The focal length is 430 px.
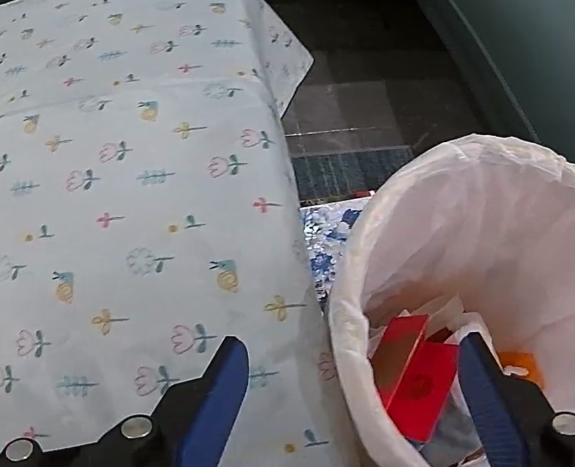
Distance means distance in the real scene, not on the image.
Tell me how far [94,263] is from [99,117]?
0.112 meters

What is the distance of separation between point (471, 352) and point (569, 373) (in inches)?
11.59

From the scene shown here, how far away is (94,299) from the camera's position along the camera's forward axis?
0.223 m

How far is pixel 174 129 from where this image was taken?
0.915 ft

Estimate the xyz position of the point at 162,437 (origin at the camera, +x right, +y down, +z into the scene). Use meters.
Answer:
(-0.027, 0.041, 0.079)

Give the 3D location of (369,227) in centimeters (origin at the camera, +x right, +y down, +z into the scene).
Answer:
(4.1, -0.3, 21.6)

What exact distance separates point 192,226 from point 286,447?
131mm

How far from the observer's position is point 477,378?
0.318 ft

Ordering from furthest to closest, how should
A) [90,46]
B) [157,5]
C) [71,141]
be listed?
[157,5] > [90,46] > [71,141]

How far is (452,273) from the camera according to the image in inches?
15.14

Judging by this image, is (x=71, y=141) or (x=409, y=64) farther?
(x=409, y=64)

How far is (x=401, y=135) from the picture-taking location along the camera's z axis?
865mm

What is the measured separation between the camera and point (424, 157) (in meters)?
0.241

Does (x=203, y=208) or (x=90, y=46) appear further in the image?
(x=90, y=46)

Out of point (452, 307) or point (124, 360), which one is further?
point (452, 307)

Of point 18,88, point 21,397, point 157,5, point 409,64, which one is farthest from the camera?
point 409,64

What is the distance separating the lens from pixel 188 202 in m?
0.253

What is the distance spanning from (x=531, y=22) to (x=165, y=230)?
57.6cm

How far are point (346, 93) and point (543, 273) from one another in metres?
0.689

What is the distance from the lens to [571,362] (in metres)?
0.306

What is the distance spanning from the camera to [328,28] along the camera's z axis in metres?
1.016

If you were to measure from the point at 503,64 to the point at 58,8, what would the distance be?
0.584m

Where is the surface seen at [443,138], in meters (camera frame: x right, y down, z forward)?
(0.333, -0.205, 0.871)
